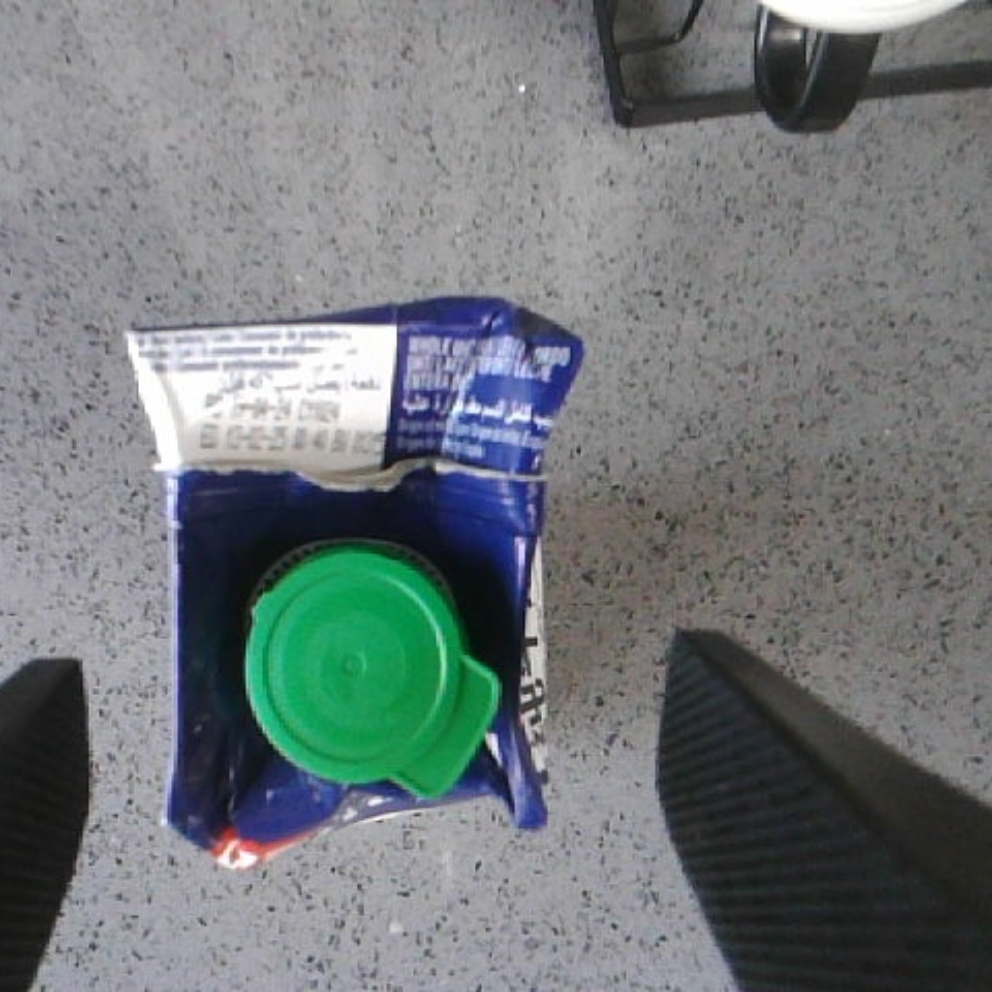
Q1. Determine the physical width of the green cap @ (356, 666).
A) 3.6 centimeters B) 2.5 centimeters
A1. A

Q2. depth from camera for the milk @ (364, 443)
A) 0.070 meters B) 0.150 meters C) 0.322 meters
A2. B

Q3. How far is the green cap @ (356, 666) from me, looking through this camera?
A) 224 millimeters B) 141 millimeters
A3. B

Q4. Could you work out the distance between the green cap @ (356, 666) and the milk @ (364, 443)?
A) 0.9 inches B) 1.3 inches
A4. B

